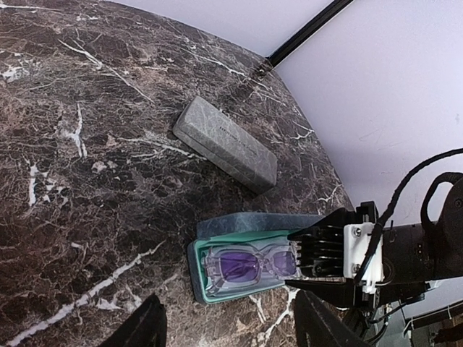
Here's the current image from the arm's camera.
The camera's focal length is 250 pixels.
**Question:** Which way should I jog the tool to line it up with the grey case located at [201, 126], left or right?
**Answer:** left

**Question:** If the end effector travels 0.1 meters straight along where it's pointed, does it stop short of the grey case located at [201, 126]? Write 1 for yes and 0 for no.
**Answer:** 1

